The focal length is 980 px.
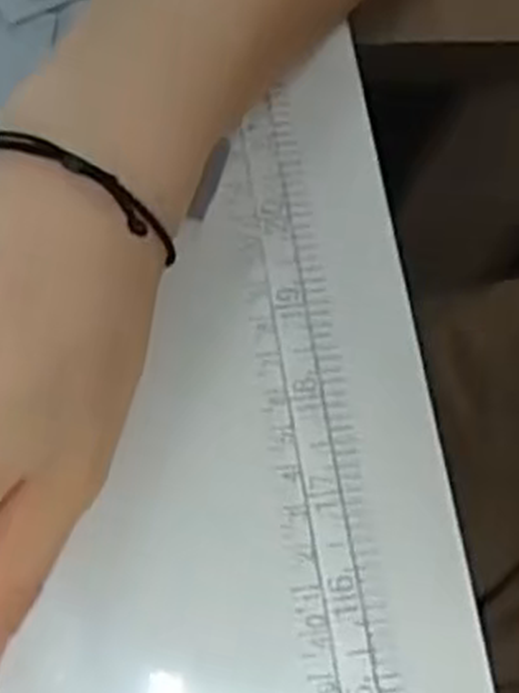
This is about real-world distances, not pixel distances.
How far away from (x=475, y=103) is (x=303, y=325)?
1.315 ft

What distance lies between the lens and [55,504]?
0.222 metres

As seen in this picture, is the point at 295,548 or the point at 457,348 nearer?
the point at 295,548

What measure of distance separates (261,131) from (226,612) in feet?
0.438

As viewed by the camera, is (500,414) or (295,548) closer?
(295,548)

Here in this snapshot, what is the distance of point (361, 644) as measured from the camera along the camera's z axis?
0.247 metres

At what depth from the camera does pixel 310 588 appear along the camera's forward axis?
9.83 inches

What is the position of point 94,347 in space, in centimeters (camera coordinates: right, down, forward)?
(-3.7, 0.0, 21.6)

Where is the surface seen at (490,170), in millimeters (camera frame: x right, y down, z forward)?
(159, -122, 693)

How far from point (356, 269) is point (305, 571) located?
0.271 feet

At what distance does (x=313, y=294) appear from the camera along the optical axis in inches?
10.67

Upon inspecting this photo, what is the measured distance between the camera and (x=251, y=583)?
0.248 m

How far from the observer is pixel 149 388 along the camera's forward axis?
25.9 centimetres

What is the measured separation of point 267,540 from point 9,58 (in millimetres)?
154

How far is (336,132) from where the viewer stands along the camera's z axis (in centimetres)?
28.5

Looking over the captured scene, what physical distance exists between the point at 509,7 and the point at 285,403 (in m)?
0.190

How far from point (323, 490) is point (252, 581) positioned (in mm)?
30

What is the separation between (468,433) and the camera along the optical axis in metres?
0.471

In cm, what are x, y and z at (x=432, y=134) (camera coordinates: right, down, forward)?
(11.0, -13.7, 63.7)

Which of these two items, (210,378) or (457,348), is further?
(457,348)

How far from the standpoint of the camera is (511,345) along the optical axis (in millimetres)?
482
